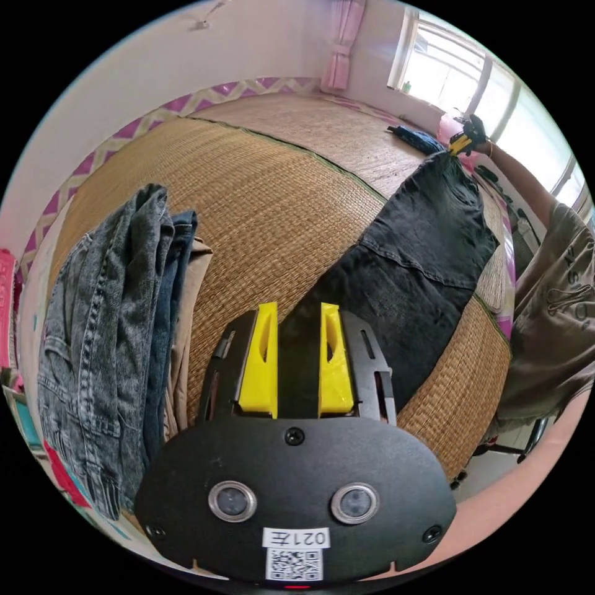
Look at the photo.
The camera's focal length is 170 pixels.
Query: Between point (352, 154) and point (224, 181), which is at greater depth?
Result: Point (352, 154)
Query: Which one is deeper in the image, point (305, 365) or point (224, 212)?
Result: Point (224, 212)
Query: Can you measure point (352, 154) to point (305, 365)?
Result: 78.7 cm
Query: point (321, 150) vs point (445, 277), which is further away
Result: Point (321, 150)
